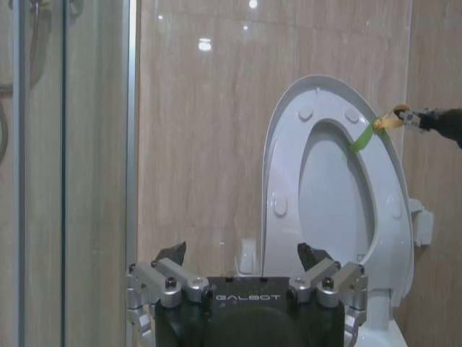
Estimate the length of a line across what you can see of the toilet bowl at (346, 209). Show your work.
Real size ≈ 38.4 cm
Opposite edges: (262, 207), (410, 212)
Apparent size = √((410 − 262)² + (212 − 207)²) = 148 px
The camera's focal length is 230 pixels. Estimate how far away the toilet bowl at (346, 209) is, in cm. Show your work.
Distance = focal length × real size ÷ apparent size = 230 × 38.4 ÷ 148 = 59.7 cm
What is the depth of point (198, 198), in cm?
86.2
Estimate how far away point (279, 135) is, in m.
0.62
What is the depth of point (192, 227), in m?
0.86
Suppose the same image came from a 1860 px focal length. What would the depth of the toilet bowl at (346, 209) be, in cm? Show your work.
Distance = focal length × real size ÷ apparent size = 1860 × 38.4 ÷ 148 = 482.6 cm
